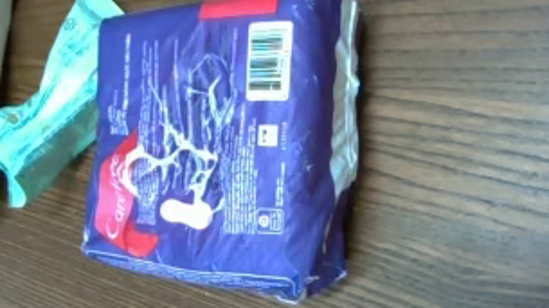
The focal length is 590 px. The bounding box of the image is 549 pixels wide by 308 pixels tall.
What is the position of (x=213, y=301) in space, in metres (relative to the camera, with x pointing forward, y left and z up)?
(0.311, 0.033, -0.078)

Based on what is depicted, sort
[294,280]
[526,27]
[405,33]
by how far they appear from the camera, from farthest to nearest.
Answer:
[405,33], [526,27], [294,280]

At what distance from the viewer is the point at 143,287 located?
1.091ft

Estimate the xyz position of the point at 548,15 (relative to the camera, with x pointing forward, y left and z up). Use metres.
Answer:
(0.250, -0.116, 0.059)

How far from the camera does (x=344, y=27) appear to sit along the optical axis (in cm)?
25.5

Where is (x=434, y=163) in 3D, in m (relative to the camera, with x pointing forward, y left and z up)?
(0.266, -0.071, -0.004)

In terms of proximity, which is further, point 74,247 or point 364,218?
point 74,247

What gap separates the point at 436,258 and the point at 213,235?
98 mm

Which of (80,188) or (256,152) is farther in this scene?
(80,188)

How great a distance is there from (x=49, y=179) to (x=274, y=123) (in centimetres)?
18.6

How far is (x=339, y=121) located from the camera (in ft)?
0.820

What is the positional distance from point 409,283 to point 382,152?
60 millimetres

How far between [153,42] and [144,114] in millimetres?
34

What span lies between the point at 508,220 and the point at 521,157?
27 millimetres

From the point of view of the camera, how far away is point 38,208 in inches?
14.87

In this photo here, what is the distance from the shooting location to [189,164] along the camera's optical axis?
0.828 ft

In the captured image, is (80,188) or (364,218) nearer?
(364,218)

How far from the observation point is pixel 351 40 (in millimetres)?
263

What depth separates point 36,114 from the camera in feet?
1.099

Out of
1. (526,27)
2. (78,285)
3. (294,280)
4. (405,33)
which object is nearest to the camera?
(294,280)

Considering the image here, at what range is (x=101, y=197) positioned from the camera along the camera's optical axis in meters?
0.278

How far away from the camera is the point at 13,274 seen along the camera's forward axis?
38.3 cm

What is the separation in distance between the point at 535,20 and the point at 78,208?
274 mm
